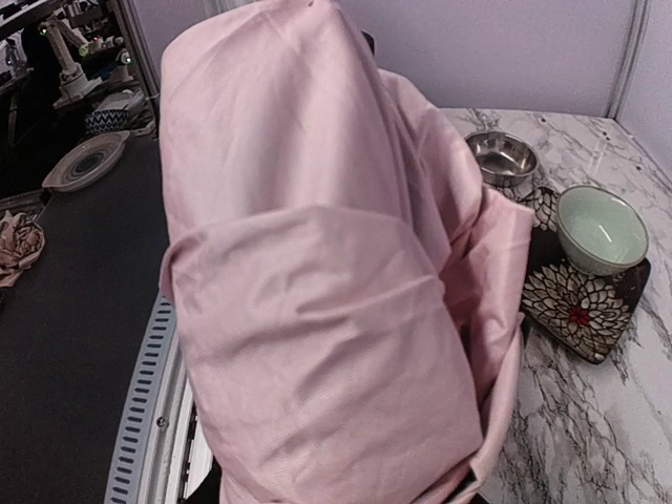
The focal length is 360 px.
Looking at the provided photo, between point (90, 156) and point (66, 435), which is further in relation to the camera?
point (90, 156)

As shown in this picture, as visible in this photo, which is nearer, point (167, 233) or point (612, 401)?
point (612, 401)

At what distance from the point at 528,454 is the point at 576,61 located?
75.9 cm

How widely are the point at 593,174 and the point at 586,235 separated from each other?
21.2 cm

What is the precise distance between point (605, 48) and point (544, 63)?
0.546 feet

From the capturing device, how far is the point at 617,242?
0.323 metres

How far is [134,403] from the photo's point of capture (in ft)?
1.025

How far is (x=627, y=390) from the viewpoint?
25.8cm

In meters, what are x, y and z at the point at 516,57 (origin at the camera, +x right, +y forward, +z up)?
(0.383, 0.594, 0.390)

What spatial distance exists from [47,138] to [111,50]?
252.5 cm

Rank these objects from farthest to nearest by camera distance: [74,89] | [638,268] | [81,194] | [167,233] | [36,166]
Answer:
[36,166] → [74,89] → [81,194] → [167,233] → [638,268]

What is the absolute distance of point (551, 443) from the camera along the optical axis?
0.805 feet

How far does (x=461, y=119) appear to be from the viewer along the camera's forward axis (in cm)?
60.4

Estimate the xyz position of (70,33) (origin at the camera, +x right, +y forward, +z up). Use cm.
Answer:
(-84.5, 83.6, 71.5)

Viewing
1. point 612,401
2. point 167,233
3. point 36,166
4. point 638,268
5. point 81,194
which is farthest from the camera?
point 36,166

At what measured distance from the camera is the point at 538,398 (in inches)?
10.86

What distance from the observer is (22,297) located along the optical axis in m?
0.420

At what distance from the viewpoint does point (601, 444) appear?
0.232 metres

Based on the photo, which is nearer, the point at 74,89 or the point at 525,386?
the point at 525,386

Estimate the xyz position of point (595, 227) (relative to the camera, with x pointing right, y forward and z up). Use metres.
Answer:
(0.318, 0.347, 0.027)

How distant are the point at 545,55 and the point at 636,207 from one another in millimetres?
373

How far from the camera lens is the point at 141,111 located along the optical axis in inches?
29.75

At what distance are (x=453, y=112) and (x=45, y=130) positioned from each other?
361.4cm
